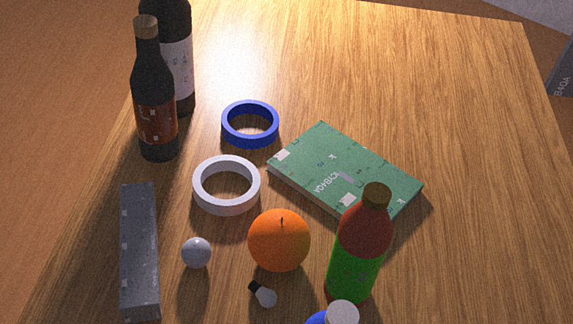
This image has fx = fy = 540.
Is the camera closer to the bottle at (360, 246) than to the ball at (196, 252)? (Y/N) Y
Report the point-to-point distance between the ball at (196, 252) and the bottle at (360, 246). 21.7cm
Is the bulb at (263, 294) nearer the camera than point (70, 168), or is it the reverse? The bulb at (263, 294)
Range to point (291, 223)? 68.2cm
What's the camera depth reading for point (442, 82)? 103.7cm
